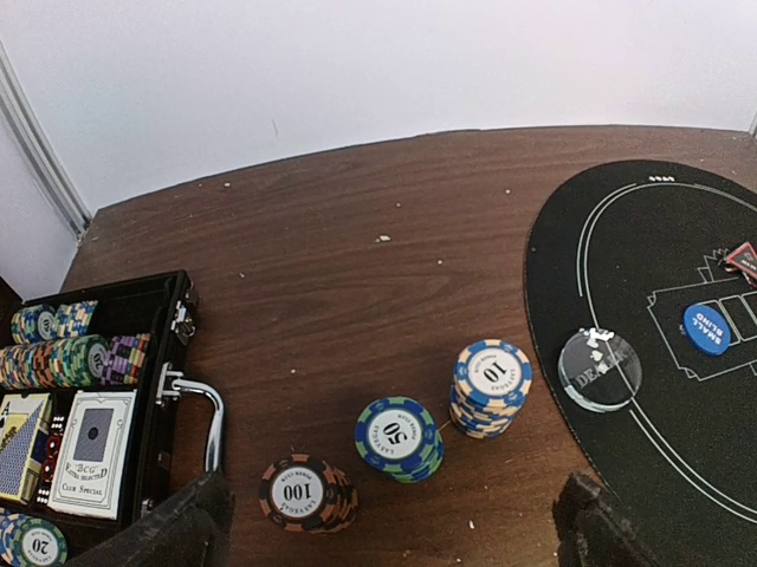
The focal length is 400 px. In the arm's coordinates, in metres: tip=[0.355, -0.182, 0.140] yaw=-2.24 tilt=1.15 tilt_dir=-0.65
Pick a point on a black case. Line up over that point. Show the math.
Black case: pixel (161, 312)
Where the gripper would land: (403, 547)
Gap right in the picture ≈ -0.173 m
Gap up in the picture ≈ 0.138 m
Picture right, in the arm's axes = (cos(yaw), sin(yaw)) = (cos(-2.24), sin(-2.24)) = (-0.620, -0.784)
Picture up, in the arm's axes = (-sin(yaw), cos(yaw)) = (0.784, -0.620)
Move = gap right × picture right + gap up × picture up = -0.173 × (-0.620, -0.784) + 0.138 × (0.784, -0.620) = (0.215, 0.050) m
New position = tip + move = (0.355, -0.182) + (0.215, 0.050) = (0.570, -0.132) m
Distance to move = √(0.215² + 0.050²) = 0.221 m
Lined up before moving (within 0.02 m)? 0.221 ≥ 0.02, so no
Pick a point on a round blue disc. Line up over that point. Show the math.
Round blue disc: pixel (707, 330)
Where the gripper would land: (403, 547)
Gap right in the picture ≈ 0.250 m
Gap up in the picture ≈ 0.126 m
Picture right, in the arm's axes = (cos(yaw), sin(yaw)) = (cos(-2.24), sin(-2.24)) = (-0.620, -0.784)
Picture up, in the arm's axes = (-sin(yaw), cos(yaw)) = (0.784, -0.620)
Move = gap right × picture right + gap up × picture up = 0.250 × (-0.620, -0.784) + 0.126 × (0.784, -0.620) = (-0.056, -0.274) m
New position = tip + move = (0.355, -0.182) + (-0.056, -0.274) = (0.299, -0.456) m
Distance to move = √((-0.056)² + (-0.274)²) = 0.280 m
Lined up before moving (within 0.02 m)? 0.280 ≥ 0.02, so no
